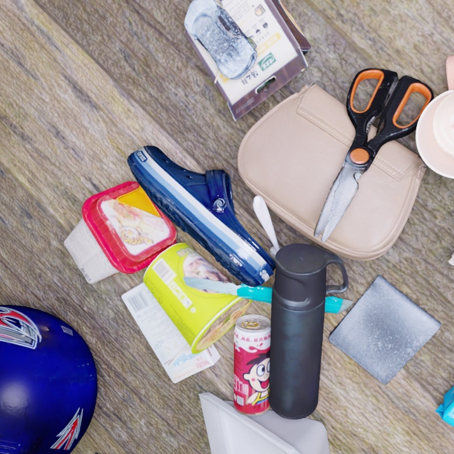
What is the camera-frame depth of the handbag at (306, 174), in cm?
65.9
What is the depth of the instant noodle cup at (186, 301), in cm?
78.5
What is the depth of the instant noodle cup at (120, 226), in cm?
80.7
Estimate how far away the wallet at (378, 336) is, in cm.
73.4
